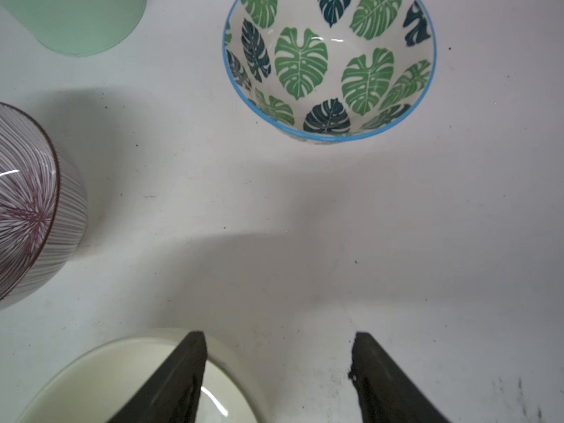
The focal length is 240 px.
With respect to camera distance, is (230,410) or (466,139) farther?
(466,139)

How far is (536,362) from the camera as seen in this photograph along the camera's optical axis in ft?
0.515

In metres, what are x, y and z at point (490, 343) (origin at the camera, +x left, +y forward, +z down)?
(-0.135, 0.159, 0.080)

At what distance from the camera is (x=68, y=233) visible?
0.122m

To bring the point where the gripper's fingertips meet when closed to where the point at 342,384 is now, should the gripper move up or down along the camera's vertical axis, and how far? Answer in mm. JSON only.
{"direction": "down", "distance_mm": 51}

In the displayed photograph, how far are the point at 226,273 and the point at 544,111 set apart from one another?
0.896ft

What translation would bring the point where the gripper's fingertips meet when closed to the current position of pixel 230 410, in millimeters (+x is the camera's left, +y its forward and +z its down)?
(29, 49, 63)

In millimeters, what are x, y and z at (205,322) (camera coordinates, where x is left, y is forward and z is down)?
(50, 155, 68)

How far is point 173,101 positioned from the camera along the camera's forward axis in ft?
0.619

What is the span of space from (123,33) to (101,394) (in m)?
0.247

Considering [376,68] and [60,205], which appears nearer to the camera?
[60,205]

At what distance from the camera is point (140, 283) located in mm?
158

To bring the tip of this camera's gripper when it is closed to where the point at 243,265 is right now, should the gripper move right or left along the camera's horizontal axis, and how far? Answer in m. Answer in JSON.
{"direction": "left", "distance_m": 0.024}

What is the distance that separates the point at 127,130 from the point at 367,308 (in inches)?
8.49

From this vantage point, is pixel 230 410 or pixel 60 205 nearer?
pixel 60 205

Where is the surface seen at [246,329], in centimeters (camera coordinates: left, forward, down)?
(2.3, 15.5, 7.2)

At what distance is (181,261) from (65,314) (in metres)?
0.079

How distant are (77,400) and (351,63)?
10.48 inches

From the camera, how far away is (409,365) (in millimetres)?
155

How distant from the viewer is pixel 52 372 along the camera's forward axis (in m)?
0.142

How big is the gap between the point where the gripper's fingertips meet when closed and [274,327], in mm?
64

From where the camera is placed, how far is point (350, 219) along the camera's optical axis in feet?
0.567

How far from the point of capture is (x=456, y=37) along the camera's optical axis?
0.685 feet

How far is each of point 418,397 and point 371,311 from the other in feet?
0.329

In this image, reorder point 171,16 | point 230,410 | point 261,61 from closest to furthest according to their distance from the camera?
point 230,410 → point 261,61 → point 171,16

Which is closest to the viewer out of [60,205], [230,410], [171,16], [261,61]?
[60,205]

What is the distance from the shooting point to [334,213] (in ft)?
0.569
